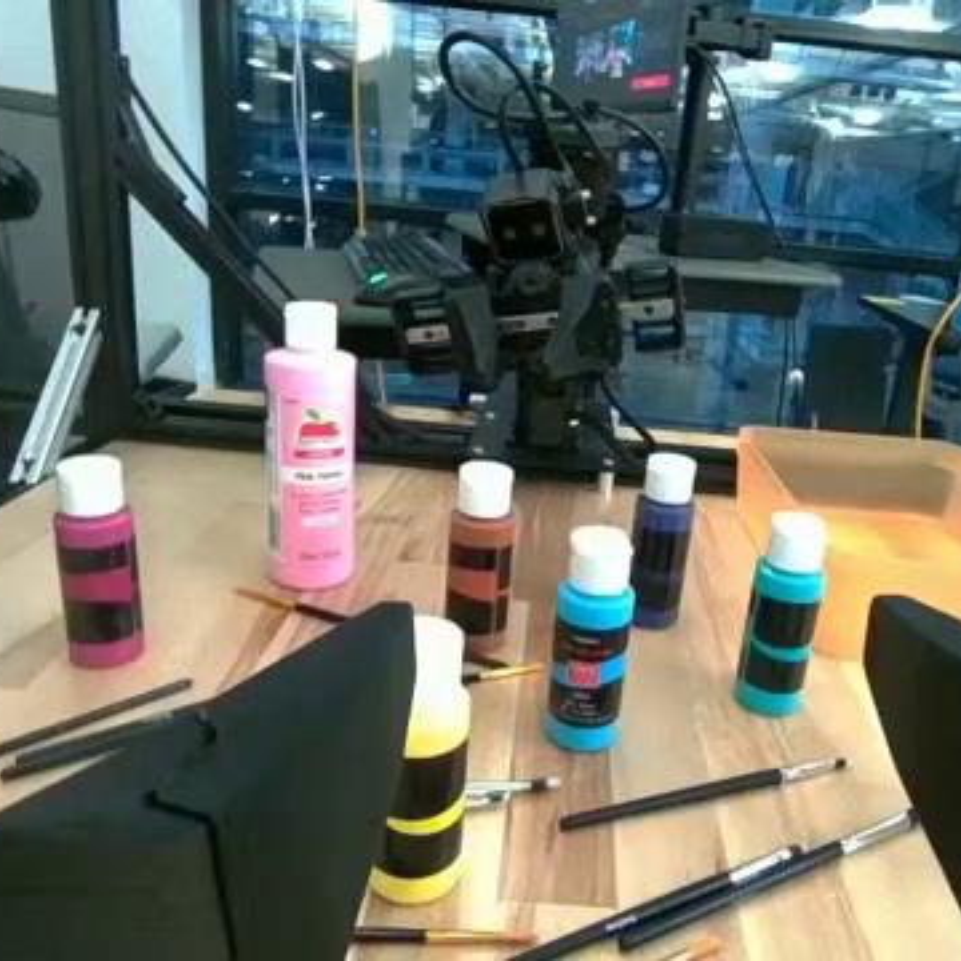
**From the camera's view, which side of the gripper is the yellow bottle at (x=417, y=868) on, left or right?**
left

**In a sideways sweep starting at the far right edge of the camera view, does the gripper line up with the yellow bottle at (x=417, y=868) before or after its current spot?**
after

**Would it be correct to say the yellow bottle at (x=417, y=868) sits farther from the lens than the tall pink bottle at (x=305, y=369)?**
no

